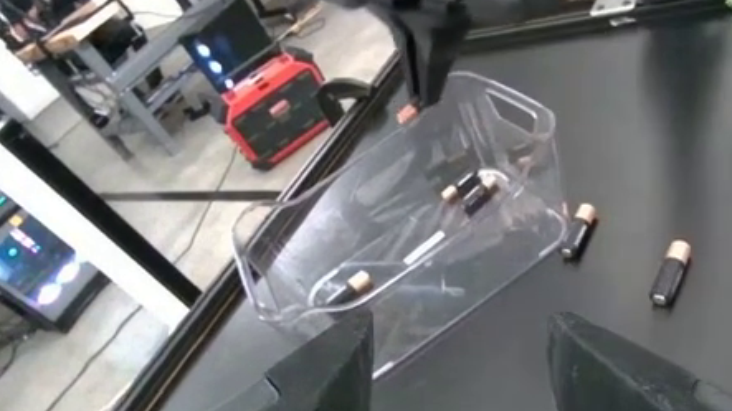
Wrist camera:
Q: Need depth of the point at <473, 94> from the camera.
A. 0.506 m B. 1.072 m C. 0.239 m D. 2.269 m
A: A. 0.506 m
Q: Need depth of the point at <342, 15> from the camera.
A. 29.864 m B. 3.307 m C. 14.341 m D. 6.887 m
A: B. 3.307 m
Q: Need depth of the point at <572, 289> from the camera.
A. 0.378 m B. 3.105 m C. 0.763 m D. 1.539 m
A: A. 0.378 m
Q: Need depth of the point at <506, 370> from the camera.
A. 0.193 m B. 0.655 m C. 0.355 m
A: C. 0.355 m
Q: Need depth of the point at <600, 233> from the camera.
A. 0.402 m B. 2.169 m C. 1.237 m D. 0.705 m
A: A. 0.402 m
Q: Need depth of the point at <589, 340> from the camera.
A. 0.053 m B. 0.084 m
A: B. 0.084 m
